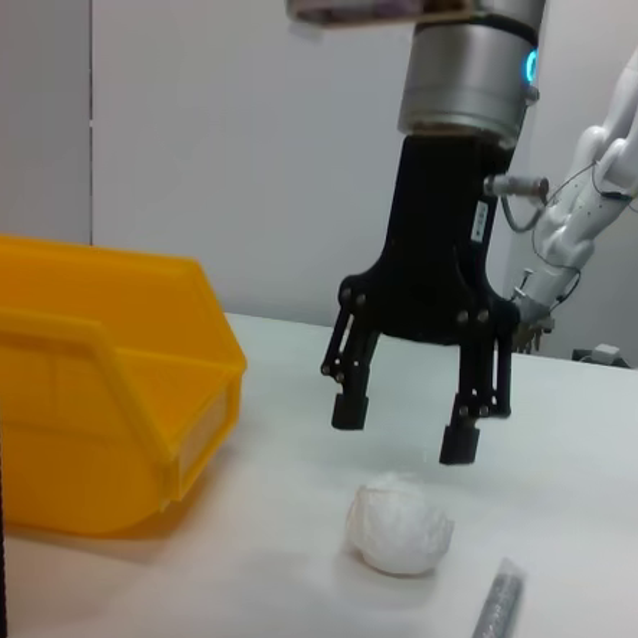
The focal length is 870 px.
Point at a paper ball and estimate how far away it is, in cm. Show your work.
Position in the image: (398, 526)
Opposite edges: (349, 508), (450, 542)
Size in the image = √((450 − 349)² + (542 − 508)²) = 107 px
Real size ≈ 5.1 cm
Distance = focal length × real size / size in the image = 870 × 5.1 / 107 = 41.5 cm
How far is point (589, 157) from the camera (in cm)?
195.1
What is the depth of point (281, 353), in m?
0.731
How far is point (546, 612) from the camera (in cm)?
41.3
